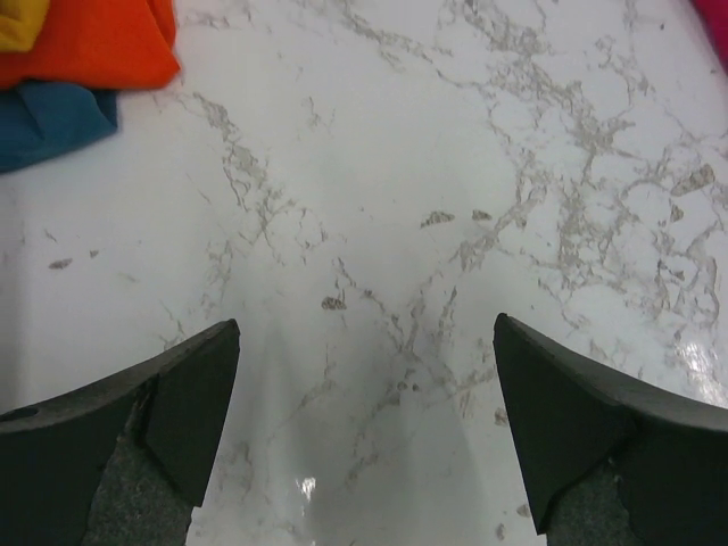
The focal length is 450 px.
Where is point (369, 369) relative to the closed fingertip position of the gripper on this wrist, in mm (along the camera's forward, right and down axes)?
(36, 1, 21)

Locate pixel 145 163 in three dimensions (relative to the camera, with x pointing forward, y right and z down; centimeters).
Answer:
(21.8, -11.1, -5.5)

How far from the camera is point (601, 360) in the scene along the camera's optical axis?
185 mm

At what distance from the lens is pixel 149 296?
0.644 feet

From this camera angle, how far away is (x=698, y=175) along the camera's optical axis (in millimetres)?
213

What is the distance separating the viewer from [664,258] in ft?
0.654

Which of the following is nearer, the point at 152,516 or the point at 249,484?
the point at 152,516

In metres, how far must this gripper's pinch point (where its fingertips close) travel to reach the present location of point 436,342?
0.050

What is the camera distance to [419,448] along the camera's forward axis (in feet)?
0.573

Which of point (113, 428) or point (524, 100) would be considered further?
point (524, 100)

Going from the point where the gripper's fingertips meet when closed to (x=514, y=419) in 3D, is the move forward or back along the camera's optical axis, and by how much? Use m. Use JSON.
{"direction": "back", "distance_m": 0.019}

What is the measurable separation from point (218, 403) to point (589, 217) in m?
0.177

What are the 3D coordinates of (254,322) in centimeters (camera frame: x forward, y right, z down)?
(19.2, -5.0, 2.1)

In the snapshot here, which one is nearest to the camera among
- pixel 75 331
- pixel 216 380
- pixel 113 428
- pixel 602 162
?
pixel 113 428

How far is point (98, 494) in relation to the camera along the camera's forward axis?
0.072 metres

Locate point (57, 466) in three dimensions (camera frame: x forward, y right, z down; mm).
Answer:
(63, -45, 28)

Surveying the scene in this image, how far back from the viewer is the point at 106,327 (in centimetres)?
19.2

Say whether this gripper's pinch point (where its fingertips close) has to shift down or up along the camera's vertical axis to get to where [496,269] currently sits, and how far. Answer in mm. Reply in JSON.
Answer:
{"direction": "up", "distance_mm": 21}

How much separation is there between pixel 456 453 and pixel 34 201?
0.738 ft

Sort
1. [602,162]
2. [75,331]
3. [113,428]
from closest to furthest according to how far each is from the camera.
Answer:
1. [113,428]
2. [75,331]
3. [602,162]

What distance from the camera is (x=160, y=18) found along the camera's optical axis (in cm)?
23.8

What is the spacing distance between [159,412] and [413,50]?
0.722 feet

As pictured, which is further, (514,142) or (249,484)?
(514,142)

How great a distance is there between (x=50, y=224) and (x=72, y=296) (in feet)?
0.130

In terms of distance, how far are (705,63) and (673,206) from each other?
0.092m

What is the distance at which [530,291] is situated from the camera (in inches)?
7.68

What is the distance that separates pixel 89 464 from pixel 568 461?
3.60 inches
